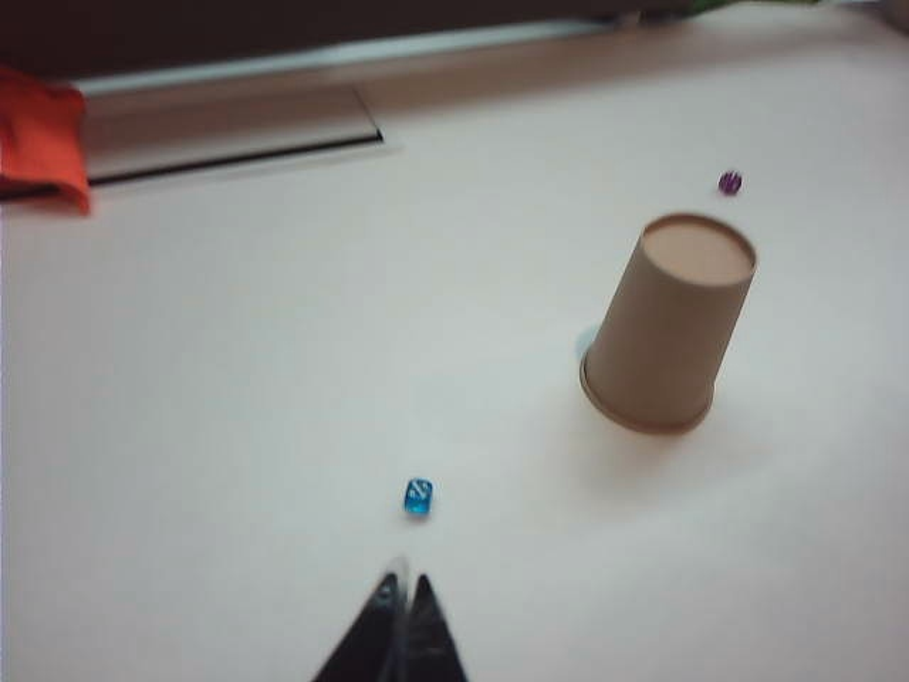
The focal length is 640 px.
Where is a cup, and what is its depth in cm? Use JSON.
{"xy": [651, 361], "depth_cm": 30.9}
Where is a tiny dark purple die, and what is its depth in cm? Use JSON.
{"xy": [730, 181], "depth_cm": 49.4}
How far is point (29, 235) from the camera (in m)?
0.417
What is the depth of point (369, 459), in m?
0.317
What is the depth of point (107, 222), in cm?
43.0
